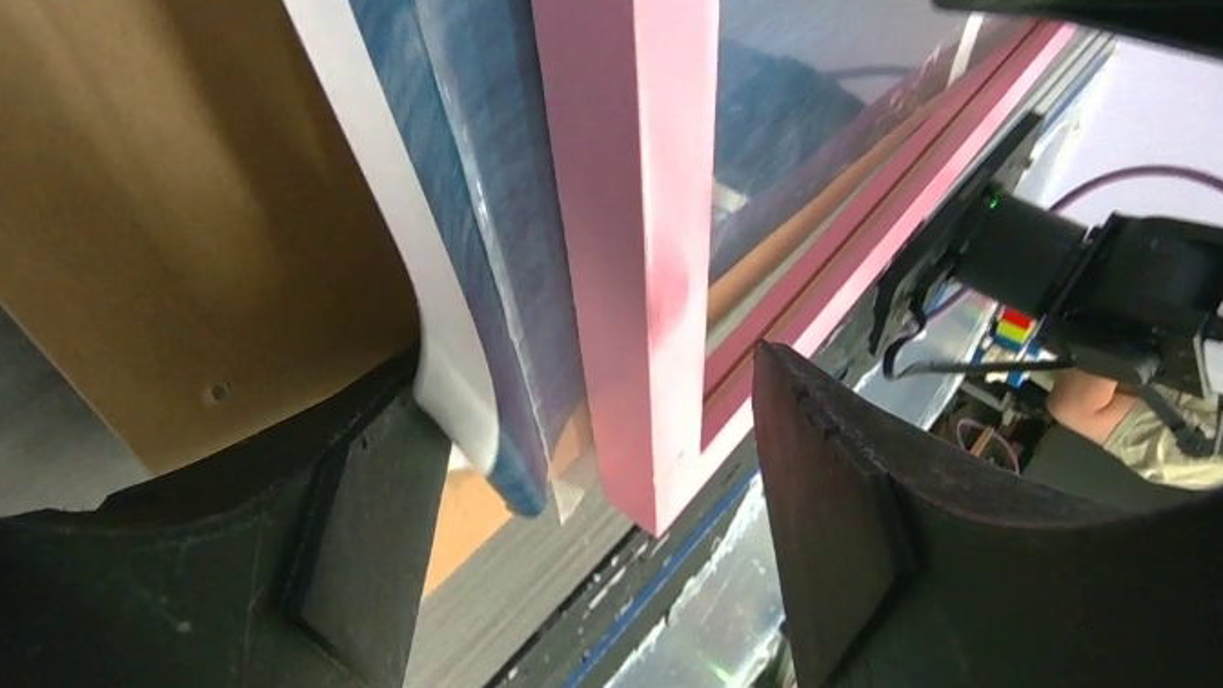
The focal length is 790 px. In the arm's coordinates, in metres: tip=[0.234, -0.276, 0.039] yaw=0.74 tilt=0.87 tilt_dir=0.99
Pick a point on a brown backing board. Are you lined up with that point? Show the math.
Brown backing board: pixel (84, 110)
Where the gripper would land, going straight down: (539, 312)
Offset right in the picture ≈ -0.058 m
Offset up in the picture ≈ 0.066 m
Picture right, in the arm's axes = (cos(yaw), sin(yaw)) = (cos(0.74), sin(0.74)) = (0.738, 0.674)
Picture up, in the arm's axes = (-sin(yaw), cos(yaw)) = (-0.674, 0.738)
Move = offset right · picture right + offset up · picture up = -0.058 · (0.738, 0.674) + 0.066 · (-0.674, 0.738) = (-0.087, 0.010) m
New position = tip + move = (0.234, -0.276) + (-0.087, 0.010) = (0.147, -0.266) m
Distance to move = √((-0.087)² + 0.010²) = 0.088 m
Lined up (within 0.02 m)? 0.088 ≥ 0.02, so no
